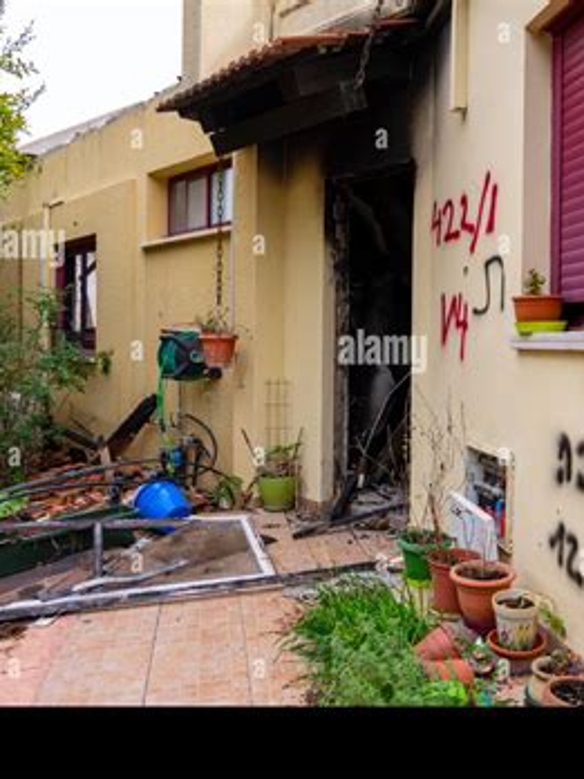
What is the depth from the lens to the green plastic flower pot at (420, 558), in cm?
439.3
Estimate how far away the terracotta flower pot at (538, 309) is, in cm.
387.5
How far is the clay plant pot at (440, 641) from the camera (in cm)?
354.9
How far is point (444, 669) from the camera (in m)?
3.295
